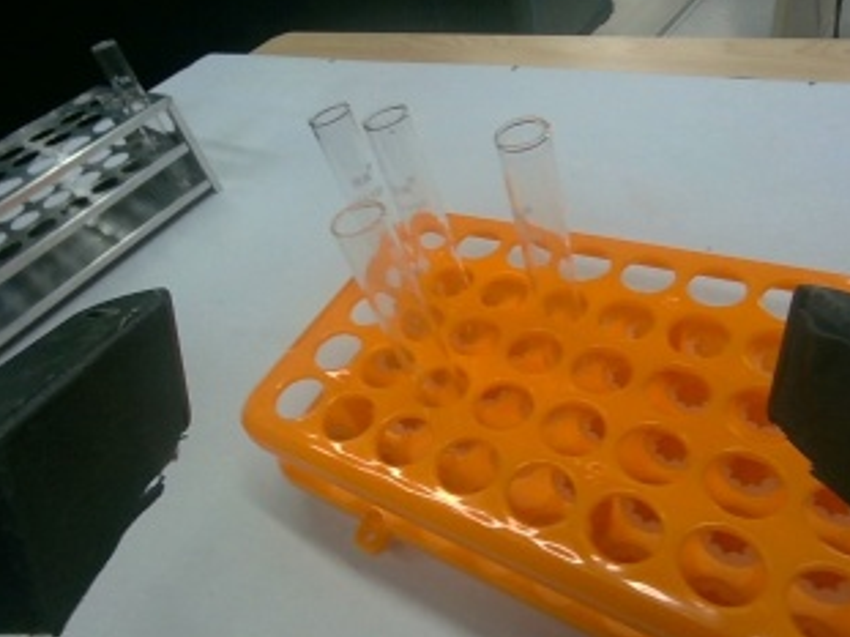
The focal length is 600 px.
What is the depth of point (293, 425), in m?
0.196
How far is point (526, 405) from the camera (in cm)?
18.3
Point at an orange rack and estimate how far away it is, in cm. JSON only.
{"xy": [594, 474], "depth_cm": 15.9}
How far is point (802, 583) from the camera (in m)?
0.131
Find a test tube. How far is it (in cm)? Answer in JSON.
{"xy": [526, 148], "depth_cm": 15.4}
